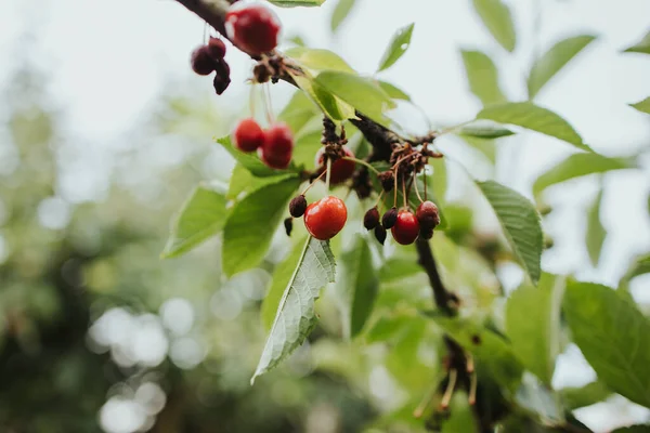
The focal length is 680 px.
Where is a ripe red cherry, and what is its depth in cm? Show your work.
Position in the image: (277, 146)
Opposite edges: (274, 168), (281, 123)
Size in the image = sqrt((281 - 274)**2 + (168 - 123)**2) = 46 px
True size ~ 1.8 cm
Distance = focal length * true size / size in the image = 680 * 1.8 / 46 = 26.6 cm
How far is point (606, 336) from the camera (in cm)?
35.2
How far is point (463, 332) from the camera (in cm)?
36.9
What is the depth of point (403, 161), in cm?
29.6
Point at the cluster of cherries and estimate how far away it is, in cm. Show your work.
Position in the image: (404, 222)
Opposite edges: (364, 225), (439, 220)
Size in the image = sqrt((439 - 364)**2 + (225 - 220)**2) = 75 px
True size ~ 3.1 cm
Distance = focal length * true size / size in the image = 680 * 3.1 / 75 = 28.1 cm
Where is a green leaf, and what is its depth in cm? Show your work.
Position in the image: (298, 304)
Opposite edges: (251, 383), (326, 241)
Size in the image = sqrt((326 - 251)**2 + (383 - 241)**2) = 161 px
True size ~ 6.5 cm
Distance = focal length * true size / size in the image = 680 * 6.5 / 161 = 27.5 cm
